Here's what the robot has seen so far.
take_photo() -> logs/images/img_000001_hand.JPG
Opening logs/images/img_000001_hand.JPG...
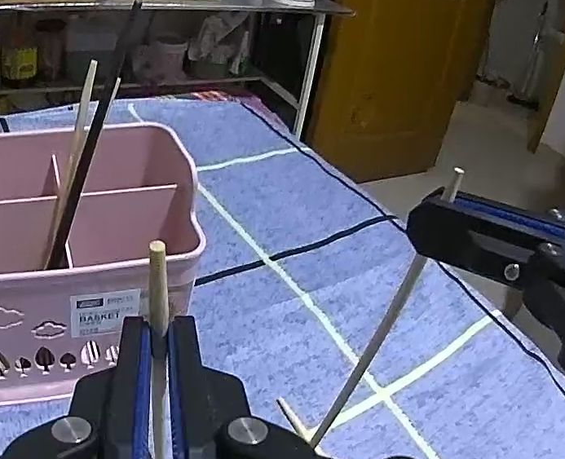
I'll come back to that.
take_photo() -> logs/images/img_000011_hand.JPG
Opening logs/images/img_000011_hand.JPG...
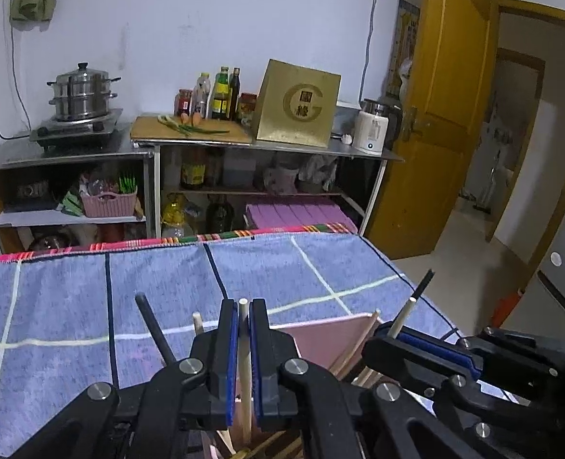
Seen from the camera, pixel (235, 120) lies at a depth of 53.0 inches.
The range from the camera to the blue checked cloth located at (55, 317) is 11.3 inches.
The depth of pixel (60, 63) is 36.2 inches.
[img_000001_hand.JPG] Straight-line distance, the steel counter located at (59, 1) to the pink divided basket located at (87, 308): 38.5 inches.
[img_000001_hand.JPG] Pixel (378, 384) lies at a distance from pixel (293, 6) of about 46.0 inches.
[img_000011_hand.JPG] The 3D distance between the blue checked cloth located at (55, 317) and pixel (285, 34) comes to 59.2 inches.
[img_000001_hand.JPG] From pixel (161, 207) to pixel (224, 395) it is 8.3 inches.
